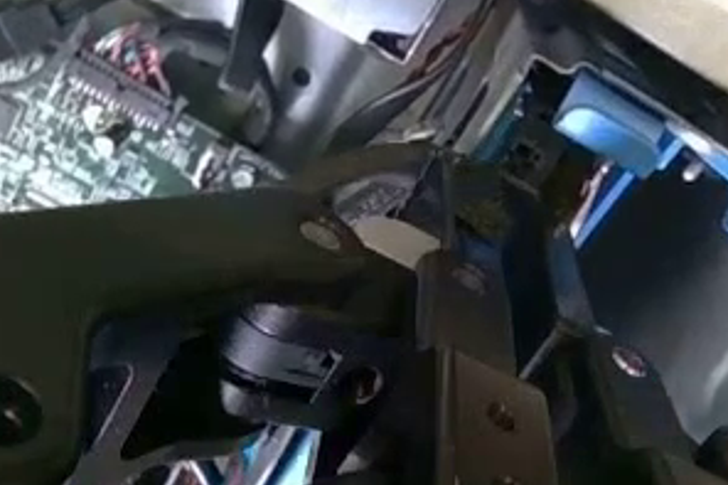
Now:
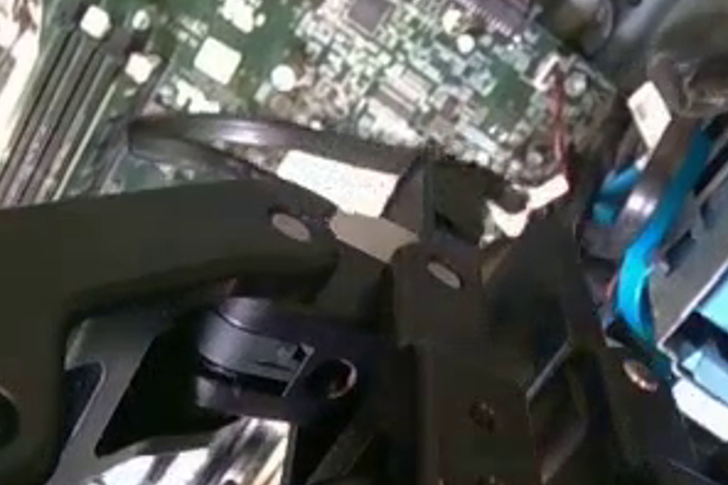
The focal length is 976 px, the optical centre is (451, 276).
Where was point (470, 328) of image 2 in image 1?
on the gripper
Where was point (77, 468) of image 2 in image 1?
on the gripper
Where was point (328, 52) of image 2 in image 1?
out of view
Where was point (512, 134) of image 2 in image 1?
hidden
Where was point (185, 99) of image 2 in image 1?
out of view
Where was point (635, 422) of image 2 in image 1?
on the gripper
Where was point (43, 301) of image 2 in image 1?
on the gripper
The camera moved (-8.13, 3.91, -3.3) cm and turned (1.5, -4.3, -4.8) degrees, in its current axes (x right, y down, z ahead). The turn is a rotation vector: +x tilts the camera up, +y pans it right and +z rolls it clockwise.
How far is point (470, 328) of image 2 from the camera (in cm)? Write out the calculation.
Match in image 1: it moves with the camera, so can't triangulate
Estimated depth ≈ 10.9 cm
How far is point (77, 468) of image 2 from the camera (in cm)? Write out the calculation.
Match in image 1: it moves with the camera, so can't triangulate
Estimated depth ≈ 8.9 cm
